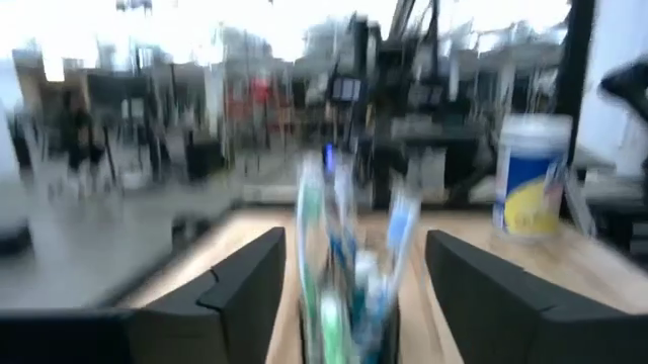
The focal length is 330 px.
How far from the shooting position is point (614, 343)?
0.146 feet

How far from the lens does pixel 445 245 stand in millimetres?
91

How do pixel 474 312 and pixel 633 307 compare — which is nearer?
pixel 474 312

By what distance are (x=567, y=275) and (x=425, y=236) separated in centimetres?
22.1

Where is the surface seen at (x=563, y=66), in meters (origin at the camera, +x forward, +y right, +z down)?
(0.589, 0.430, -0.216)

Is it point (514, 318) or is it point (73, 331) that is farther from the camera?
point (514, 318)

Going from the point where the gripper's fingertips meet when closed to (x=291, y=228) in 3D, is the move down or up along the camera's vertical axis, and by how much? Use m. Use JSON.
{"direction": "down", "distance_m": 0.069}

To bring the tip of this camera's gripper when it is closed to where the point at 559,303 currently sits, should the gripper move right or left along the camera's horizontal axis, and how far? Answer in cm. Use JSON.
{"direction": "right", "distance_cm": 3.3}

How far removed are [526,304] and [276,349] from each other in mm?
351

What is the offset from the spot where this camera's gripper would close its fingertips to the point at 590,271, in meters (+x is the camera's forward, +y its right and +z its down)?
(0.376, 0.385, 0.110)

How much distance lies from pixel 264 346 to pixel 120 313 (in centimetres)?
5.8

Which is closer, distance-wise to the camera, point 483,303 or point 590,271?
point 483,303

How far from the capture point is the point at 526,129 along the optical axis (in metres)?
0.545

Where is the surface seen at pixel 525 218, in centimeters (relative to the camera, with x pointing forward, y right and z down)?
(57.6, 35.2, 5.8)

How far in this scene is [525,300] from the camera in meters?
0.061

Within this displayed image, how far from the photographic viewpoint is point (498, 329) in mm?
69

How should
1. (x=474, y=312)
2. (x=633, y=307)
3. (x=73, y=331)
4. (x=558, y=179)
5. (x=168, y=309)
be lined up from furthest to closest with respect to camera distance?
(x=558, y=179)
(x=633, y=307)
(x=474, y=312)
(x=168, y=309)
(x=73, y=331)

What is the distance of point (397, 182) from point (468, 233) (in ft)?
0.633

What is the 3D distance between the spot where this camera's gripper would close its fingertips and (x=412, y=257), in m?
0.464

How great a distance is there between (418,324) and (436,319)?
0.026 metres

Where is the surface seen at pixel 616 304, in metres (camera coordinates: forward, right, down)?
(0.412, 0.369, 0.151)

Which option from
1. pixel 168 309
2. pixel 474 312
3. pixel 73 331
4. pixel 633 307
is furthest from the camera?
pixel 633 307

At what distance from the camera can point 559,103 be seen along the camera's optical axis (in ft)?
2.005

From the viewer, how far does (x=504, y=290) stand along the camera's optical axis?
2.61 inches

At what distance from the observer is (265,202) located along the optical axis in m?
0.792

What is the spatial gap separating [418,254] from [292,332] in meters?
0.265

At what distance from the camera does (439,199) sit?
29.99 inches
